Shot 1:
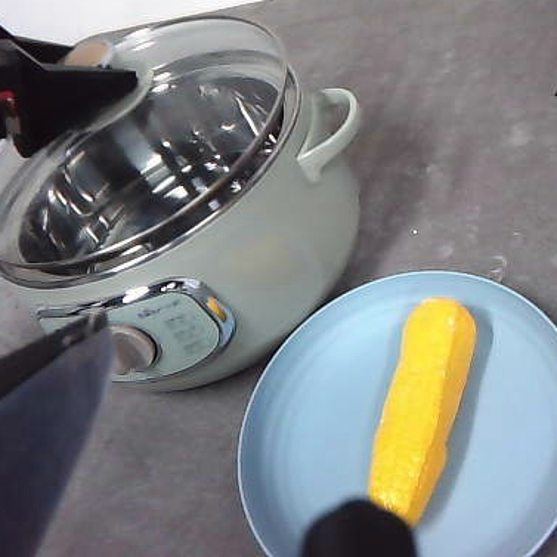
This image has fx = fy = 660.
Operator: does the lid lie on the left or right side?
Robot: left
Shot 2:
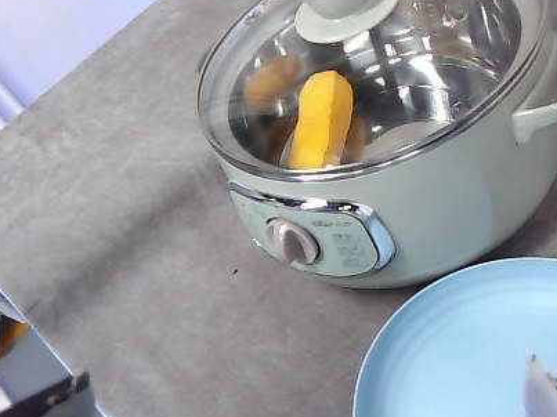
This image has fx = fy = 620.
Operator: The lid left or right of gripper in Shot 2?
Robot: right
